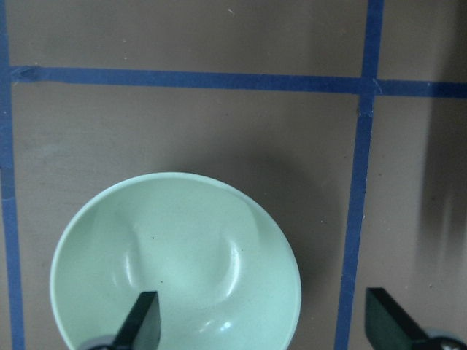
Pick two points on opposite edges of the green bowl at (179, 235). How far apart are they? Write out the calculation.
Actual size ≈ 12.8 cm
Edges: (53, 261), (295, 261)
Size in pixels = 295 − 53 = 242 px
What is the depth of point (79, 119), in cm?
22.2
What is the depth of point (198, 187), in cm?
20.2
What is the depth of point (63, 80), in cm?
21.8
